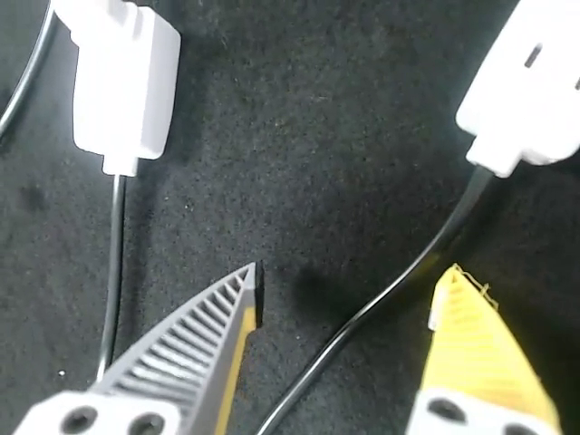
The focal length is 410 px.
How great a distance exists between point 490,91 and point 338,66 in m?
0.05

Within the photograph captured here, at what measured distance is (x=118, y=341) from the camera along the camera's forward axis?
16.1cm

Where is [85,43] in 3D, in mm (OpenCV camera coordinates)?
(-63, -54, 134)

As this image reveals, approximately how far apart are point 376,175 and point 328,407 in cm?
7.5

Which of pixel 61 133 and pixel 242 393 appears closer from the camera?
pixel 242 393

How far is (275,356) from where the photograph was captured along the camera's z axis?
13.9 centimetres

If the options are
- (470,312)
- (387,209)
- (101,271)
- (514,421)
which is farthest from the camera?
(101,271)

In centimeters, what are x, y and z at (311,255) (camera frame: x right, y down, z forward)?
(1.0, 1.4, 13.5)

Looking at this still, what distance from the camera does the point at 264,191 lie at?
14.1cm

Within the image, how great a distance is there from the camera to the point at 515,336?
11.5 centimetres

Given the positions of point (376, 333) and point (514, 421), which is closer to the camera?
point (514, 421)

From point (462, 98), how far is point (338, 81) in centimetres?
3.8

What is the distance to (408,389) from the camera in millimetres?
124

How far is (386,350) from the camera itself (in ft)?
0.41

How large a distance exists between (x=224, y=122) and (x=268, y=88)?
0.02 m

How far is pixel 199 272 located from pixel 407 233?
0.241ft

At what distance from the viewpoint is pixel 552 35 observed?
0.10m

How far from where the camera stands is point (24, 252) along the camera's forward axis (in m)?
0.18

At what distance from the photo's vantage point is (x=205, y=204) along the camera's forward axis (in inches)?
5.85

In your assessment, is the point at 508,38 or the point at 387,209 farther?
the point at 387,209

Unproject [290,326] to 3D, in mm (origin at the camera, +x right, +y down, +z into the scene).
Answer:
(3, 38, 137)

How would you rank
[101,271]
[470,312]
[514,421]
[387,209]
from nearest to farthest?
[514,421]
[470,312]
[387,209]
[101,271]

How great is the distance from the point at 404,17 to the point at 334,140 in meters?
0.04
